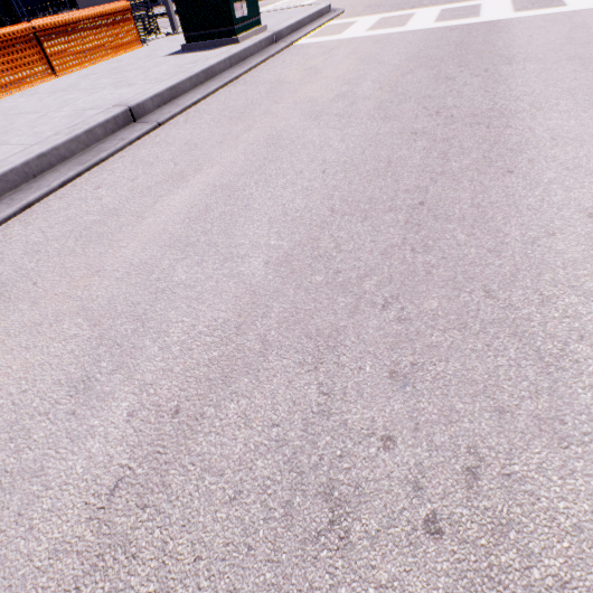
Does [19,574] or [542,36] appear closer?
[19,574]

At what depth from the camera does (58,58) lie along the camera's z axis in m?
7.87

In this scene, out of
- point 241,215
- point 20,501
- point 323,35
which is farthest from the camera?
point 323,35

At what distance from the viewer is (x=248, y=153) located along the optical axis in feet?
11.8

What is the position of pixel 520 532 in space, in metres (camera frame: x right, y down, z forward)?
(0.66, 0.70, 1.09)

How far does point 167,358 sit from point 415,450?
1.18 m

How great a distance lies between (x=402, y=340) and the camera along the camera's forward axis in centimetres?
166

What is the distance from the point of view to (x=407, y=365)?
1557 millimetres

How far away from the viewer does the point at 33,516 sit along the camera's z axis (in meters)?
1.28

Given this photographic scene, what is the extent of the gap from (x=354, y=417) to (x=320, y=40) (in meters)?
8.88

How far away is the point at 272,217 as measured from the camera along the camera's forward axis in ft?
8.56

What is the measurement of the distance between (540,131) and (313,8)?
10237mm

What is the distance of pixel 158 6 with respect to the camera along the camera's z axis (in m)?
33.9

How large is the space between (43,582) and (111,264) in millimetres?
1802

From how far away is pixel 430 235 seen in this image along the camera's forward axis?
220 cm

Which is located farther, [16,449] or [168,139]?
[168,139]

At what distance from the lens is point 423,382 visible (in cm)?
149

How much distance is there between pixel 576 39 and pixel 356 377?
6.15 meters

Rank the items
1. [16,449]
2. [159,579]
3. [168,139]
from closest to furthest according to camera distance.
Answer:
[159,579]
[16,449]
[168,139]

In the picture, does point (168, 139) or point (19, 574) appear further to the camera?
point (168, 139)

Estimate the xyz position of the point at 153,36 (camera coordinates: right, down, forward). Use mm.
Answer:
(-4869, -8846, 11917)

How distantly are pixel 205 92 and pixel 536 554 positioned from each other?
250 inches

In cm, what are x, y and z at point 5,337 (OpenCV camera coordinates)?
(-170, 24, 202)
